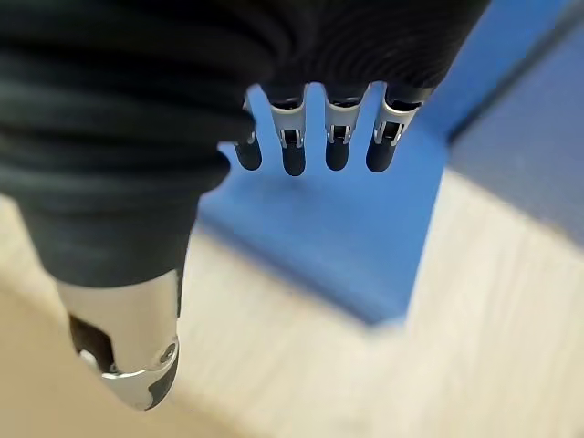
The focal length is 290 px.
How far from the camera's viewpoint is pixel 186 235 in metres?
0.068

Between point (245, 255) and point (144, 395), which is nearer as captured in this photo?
point (144, 395)

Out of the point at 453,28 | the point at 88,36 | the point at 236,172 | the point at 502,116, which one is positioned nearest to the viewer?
the point at 88,36

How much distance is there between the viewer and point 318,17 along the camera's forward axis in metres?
0.065

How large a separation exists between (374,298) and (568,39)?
9.10 inches

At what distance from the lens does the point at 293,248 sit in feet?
0.696

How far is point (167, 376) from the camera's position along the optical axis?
9.2 cm

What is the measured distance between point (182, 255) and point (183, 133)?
1.25 inches

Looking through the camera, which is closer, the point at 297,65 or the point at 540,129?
the point at 297,65

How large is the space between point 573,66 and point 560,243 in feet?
0.648

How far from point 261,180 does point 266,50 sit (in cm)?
16.4

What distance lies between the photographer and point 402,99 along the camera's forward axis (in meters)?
0.117

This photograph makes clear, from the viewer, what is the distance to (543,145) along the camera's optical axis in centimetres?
26.2

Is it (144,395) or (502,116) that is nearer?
(144,395)

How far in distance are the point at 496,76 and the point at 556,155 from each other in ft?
0.313

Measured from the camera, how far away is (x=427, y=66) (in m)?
0.087

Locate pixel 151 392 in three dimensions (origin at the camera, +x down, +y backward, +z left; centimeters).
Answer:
(5.0, -9.0, 3.9)

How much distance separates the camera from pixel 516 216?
322 millimetres

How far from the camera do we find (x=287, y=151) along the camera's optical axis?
171 mm

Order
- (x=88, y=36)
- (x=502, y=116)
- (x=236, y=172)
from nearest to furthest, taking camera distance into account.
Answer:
1. (x=88, y=36)
2. (x=236, y=172)
3. (x=502, y=116)

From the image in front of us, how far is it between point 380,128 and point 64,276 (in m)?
0.144

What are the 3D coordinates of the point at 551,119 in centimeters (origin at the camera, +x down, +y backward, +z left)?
(-9.7, -24.2, -23.3)

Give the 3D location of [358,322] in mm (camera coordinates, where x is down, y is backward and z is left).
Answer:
(83, -268, -75)
